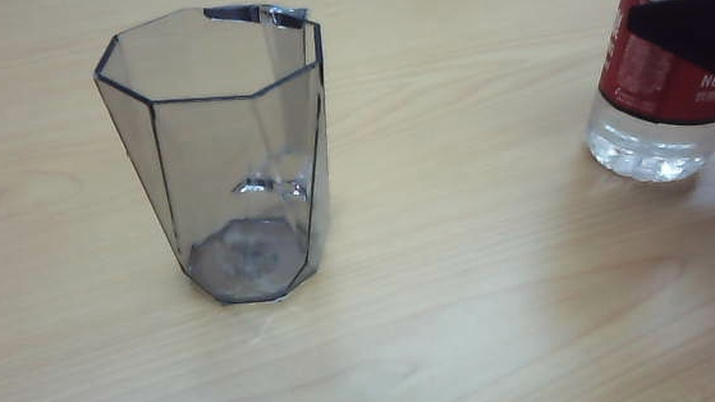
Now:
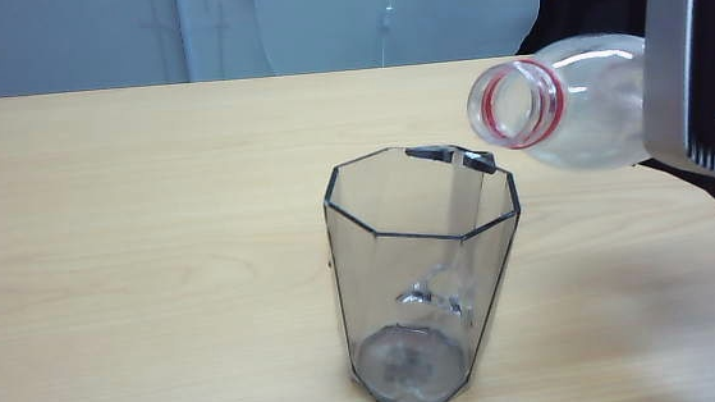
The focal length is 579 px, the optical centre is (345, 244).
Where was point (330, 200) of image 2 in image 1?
[102, 72]
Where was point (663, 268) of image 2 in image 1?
[511, 127]
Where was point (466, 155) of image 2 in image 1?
[273, 11]
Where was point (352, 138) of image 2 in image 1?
hidden
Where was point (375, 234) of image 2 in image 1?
[151, 105]
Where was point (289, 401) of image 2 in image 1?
[121, 314]
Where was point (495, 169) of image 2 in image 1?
[304, 22]
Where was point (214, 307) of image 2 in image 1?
[32, 228]
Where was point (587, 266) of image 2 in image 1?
[438, 135]
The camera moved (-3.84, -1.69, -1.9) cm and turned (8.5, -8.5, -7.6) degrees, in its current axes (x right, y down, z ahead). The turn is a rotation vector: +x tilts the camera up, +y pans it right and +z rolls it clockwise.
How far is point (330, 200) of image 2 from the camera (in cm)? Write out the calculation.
Match in image 1: (102, 72)
Lens distortion: small
With the camera's turn undone = (102, 72) rotated by (-8.5, 8.5, 7.6) degrees = (221, 145)
Disparity in x = 221 − 330 = -109 px
Pixels from centre = 221 − 345 = -124 px
Depth = (focal length × move right − pixels from centre × move ahead) ÷ disparity = (579 × (-3.84) − (-124) × (-1.9)) ÷ (-109) = (-2223.36 − 235.6) ÷ (-109) = -2458.96 ÷ (-109) = 22.6 cm
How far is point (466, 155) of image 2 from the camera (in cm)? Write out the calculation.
Match in image 1: (273, 11)
Lens distortion: small
With the camera's turn undone = (273, 11) rotated by (-8.5, 8.5, 7.6) degrees = (385, 105)
Disparity in x = 385 − 466 = -81 px
Pixels from centre = 385 − 345 = 40 px
Depth = (focal length × move right − pixels from centre × move ahead) ÷ disparity = (579 × (-3.84) − 40 × (-1.9)) ÷ (-81) = (-2223.36 − (-76)) ÷ (-81) = -2147.36 ÷ (-81) = 26.5 cm
